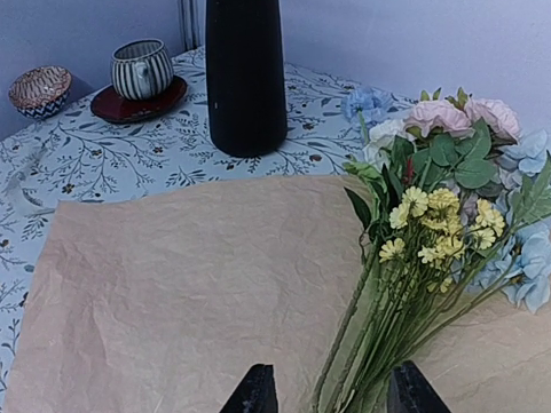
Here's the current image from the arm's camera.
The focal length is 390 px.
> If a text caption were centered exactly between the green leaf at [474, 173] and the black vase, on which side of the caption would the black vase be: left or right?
left
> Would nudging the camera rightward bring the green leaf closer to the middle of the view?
yes
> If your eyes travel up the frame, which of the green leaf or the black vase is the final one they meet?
the black vase
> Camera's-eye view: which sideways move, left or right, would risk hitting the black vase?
left
